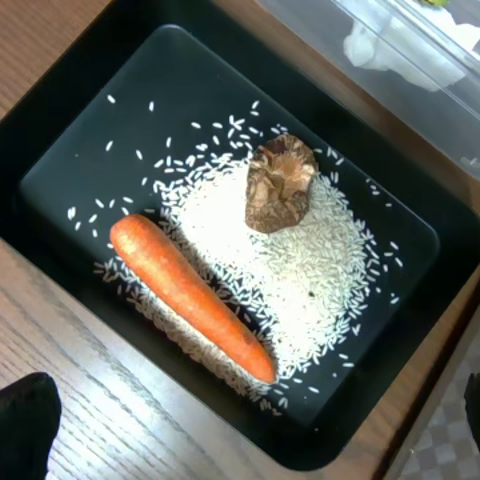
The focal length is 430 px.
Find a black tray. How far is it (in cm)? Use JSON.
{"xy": [40, 167], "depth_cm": 28.4}
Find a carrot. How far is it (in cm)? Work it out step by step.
Pixel: (147, 251)
Endpoints: (120, 220), (260, 380)
Size in the image = √((260 − 120)² + (380 − 220)²) = 213 px
Physical size ≈ 12.9 cm
Distance = focal length × physical size / size in the image = 430 × 12.9 / 213 = 26.0 cm
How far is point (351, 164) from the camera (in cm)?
29.5
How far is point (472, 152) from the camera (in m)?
0.28
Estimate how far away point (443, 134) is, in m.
0.28
